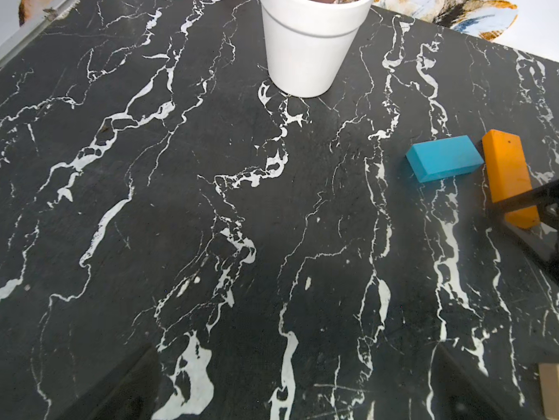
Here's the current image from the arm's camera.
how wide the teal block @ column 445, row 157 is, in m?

0.033

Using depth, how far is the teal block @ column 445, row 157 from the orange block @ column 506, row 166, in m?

0.056

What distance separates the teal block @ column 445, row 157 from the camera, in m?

0.242

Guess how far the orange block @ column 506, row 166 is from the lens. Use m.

0.245

